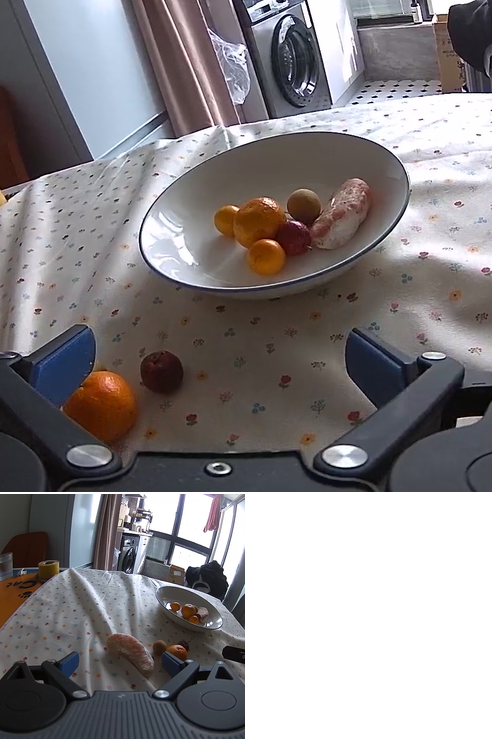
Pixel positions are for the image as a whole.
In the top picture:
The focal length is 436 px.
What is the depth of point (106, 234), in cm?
42.7
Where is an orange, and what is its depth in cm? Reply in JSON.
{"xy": [101, 405], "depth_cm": 21.6}
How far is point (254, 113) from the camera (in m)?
1.683
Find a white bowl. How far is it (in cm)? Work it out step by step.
Location: (200, 271)
Endpoints: (141, 248), (409, 184)
Size in pixels = sqrt((409 - 141)^2 + (248 - 184)^2) = 276 px
Physical size ≈ 19.8 cm
Distance from the camera = focal length * physical size / size in pixels = 436 * 19.8 / 276 = 31.3 cm
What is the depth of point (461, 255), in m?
0.250
